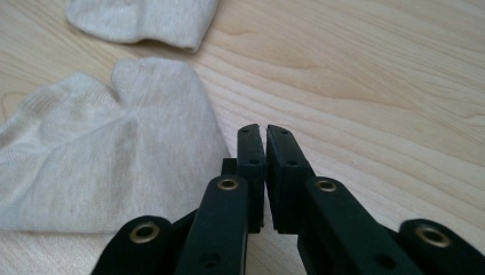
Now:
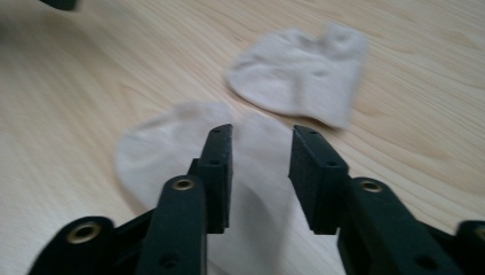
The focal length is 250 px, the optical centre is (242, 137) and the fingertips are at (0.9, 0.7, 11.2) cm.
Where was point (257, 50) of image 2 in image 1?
out of view
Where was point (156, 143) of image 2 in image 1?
out of view
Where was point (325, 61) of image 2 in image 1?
out of view
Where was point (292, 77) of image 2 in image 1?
[139, 1]
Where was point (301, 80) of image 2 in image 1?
[145, 1]
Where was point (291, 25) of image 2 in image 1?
out of view
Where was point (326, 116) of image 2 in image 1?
[171, 35]
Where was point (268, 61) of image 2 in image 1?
out of view
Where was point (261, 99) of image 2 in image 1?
[104, 30]
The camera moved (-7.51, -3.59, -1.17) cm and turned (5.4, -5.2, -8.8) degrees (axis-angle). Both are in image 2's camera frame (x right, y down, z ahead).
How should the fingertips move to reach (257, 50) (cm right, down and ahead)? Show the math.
Match in image 1: out of view, so can't triangulate
Depth ≈ 18.6 cm
Right of the camera = (x - centre x) × depth / focal length = (257 - 242) × 18.6 / 250 = 1.1 cm
Down from the camera = (y - centre y) × depth / focal length = (50 - 137) × 18.6 / 250 = -6.5 cm
From the fingertips = (right, down, depth) - fingertips = (1.1, -6.5, 18.6) - (0.9, 0.7, 11.2) = (0.2, -7.2, 7.4) cm
Between the fingers? no
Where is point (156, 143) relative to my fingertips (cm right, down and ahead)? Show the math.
Match in image 1: out of view, so can't triangulate
Depth ≈ 15.6 cm
Right of the camera = (x - centre x) × depth / focal length = (156 - 242) × 15.6 / 250 = -5.4 cm
Down from the camera = (y - centre y) × depth / focal length = (143 - 137) × 15.6 / 250 = 0.4 cm
From the fingertips = (right, down, depth) - fingertips = (-5.4, 0.4, 15.6) - (0.9, 0.7, 11.2) = (-6.3, -0.3, 4.4) cm
Between the fingers? no
